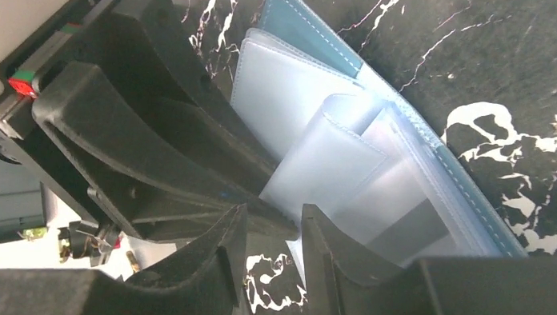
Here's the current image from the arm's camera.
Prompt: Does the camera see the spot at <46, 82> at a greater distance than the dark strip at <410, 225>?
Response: No.

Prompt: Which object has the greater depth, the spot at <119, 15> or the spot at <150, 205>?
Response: The spot at <150, 205>, by depth.

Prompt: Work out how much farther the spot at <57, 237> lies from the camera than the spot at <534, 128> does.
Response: Something like 884 millimeters.

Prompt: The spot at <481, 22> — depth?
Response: Looks like 108 millimeters.

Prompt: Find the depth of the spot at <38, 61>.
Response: Depth: 107 millimeters.

